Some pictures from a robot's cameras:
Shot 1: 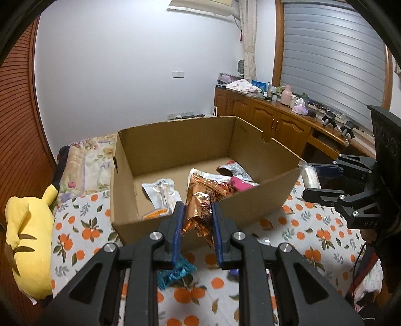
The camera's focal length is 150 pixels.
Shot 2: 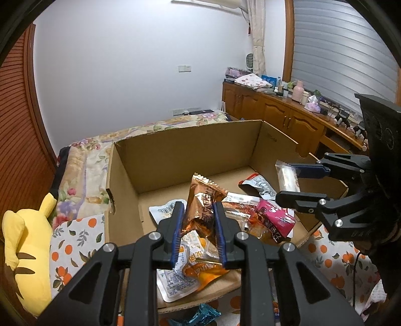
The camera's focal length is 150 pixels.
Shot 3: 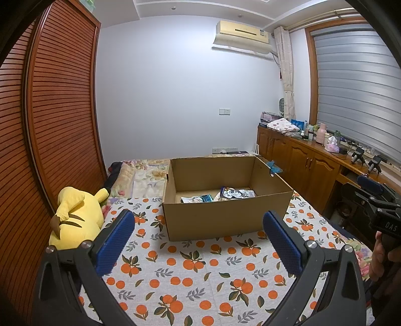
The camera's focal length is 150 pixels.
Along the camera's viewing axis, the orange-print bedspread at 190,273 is 0.26 m out.
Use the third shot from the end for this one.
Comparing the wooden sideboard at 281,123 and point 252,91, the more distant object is point 252,91.
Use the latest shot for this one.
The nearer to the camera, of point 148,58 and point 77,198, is point 77,198.
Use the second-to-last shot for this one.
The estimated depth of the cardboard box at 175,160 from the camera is 0.28 m.
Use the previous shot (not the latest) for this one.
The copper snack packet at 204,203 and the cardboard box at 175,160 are 0.18 m apart.
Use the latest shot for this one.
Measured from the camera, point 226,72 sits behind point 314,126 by 0.39 m.
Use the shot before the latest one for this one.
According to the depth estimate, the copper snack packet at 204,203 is 0.12 m from the camera.
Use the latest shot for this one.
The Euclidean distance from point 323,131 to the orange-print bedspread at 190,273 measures 1.85 m.
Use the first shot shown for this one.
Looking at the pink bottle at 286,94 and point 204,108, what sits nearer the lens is the pink bottle at 286,94.
